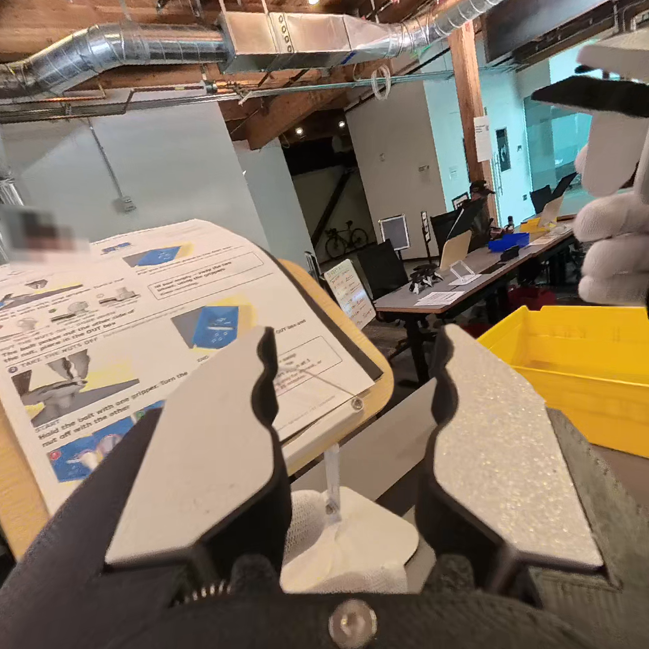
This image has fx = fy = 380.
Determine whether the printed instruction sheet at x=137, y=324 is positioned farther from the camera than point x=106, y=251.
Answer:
Nope
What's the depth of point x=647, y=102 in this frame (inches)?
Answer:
Point x=647, y=102 sits about 8.5 inches away.
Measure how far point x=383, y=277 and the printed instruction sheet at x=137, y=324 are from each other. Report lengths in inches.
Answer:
approx 123.8 inches
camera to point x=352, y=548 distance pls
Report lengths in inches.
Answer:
15.9 inches, roughly.
